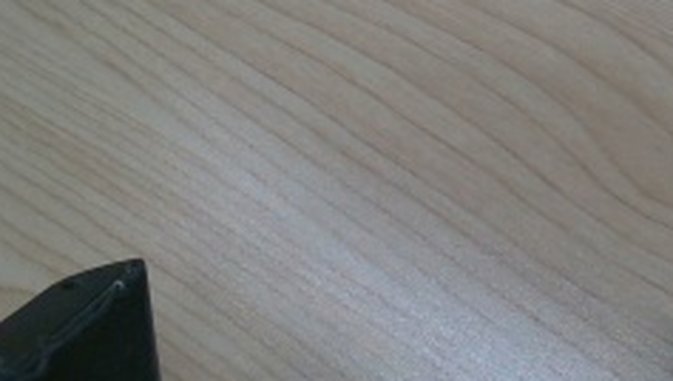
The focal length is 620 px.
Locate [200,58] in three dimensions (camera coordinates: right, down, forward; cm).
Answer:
(-3.2, -3.1, 15.4)

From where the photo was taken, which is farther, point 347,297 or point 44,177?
point 44,177

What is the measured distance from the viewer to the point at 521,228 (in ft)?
0.384

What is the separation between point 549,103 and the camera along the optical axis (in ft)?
0.435

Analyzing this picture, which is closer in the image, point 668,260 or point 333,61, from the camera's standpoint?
point 668,260

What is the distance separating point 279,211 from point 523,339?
5.4 cm

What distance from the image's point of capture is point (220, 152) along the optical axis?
0.450ft

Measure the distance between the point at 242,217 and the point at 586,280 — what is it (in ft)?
0.223

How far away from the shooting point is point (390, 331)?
11.0cm

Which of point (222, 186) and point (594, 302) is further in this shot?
point (222, 186)

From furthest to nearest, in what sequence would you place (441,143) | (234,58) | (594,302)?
(234,58)
(441,143)
(594,302)

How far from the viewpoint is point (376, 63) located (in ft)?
0.477

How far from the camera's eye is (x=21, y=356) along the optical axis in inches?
2.51

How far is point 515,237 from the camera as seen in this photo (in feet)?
0.381

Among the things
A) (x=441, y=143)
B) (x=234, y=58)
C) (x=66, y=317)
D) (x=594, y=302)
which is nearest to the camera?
(x=66, y=317)

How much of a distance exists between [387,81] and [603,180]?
0.172 ft

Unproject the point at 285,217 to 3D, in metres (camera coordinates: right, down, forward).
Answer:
(-0.010, 0.006, 0.126)

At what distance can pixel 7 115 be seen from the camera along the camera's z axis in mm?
152

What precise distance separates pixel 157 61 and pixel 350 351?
8.7 cm

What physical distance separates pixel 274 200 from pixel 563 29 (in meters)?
0.079

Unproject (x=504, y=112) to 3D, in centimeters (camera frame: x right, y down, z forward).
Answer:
(3.7, -1.7, 13.3)

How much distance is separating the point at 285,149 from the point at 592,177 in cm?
6.4

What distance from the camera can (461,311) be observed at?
110 mm
